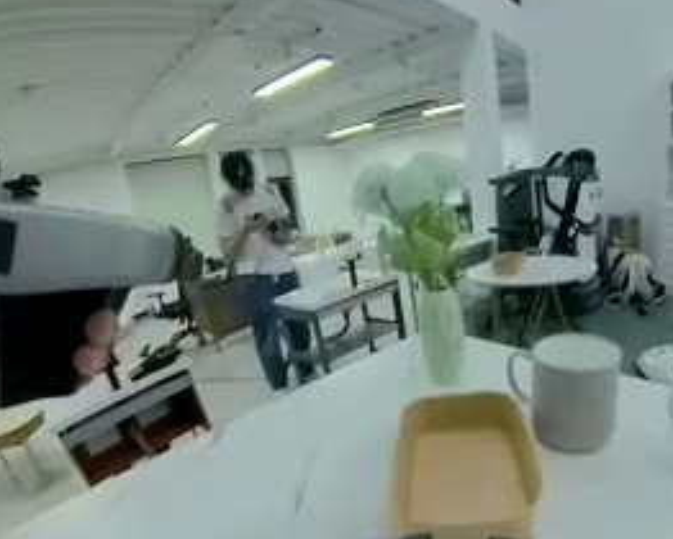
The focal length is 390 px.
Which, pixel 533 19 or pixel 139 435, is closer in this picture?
pixel 139 435

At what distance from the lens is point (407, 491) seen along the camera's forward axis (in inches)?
11.26

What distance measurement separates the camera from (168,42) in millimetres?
3007

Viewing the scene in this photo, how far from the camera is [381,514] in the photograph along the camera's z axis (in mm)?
276

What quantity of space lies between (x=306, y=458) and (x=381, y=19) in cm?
369.7

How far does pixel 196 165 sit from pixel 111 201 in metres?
1.26

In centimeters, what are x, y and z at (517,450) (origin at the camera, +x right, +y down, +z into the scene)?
(15.6, 16.0, 29.2)

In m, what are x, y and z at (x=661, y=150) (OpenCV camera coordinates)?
(2.583, -1.167, 2.522)

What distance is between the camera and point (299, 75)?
3789mm

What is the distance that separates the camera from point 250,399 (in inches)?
107.66

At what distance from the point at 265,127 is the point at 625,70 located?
4527mm

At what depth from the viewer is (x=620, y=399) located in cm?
33.3

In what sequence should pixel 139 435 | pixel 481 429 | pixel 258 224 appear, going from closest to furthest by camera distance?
1. pixel 481 429
2. pixel 139 435
3. pixel 258 224

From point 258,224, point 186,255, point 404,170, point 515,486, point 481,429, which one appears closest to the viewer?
point 186,255

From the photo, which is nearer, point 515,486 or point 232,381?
point 515,486

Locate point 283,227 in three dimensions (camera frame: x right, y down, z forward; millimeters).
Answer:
(-318, -256, 2458)

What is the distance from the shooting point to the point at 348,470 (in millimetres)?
345

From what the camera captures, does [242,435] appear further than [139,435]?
No

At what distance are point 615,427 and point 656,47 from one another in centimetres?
374.6

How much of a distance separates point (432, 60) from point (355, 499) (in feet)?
15.20

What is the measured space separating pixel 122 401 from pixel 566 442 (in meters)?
1.64

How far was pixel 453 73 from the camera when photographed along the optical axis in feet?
14.68

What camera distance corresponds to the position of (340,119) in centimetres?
570.4
